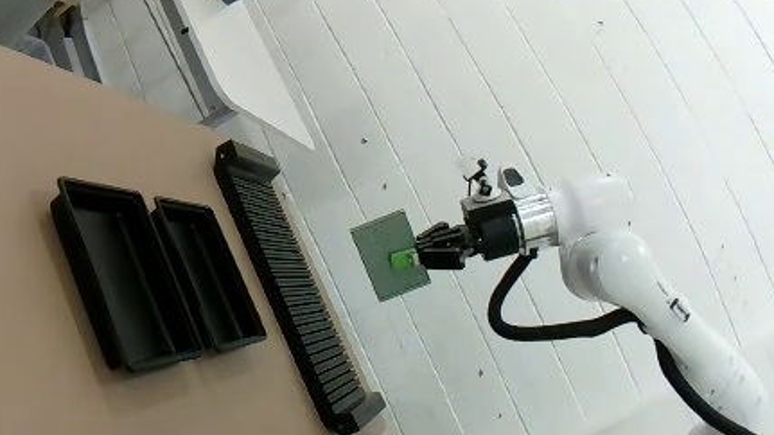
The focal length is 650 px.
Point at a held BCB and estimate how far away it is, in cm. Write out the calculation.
Position in the image: (385, 252)
Endpoints: (376, 218), (405, 291)
Size in pixels = √((405 − 376)² + (291 − 218)²) = 79 px
Actual size ≈ 11.0 cm
Depth = focal length × actual size / size in pixels = 650 × 11.0 / 79 = 90.5 cm
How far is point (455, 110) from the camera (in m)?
2.086
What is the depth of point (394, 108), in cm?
215.2
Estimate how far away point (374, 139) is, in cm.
217.2
